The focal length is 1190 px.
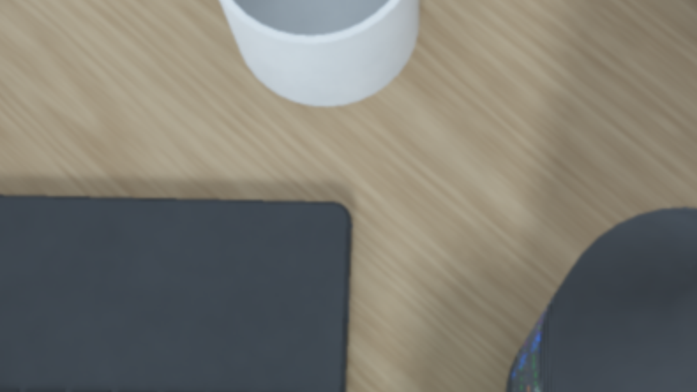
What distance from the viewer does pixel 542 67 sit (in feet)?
1.756

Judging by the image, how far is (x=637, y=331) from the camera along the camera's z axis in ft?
0.923

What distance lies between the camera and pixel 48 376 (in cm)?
50.2

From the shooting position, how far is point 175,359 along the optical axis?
50.1 centimetres
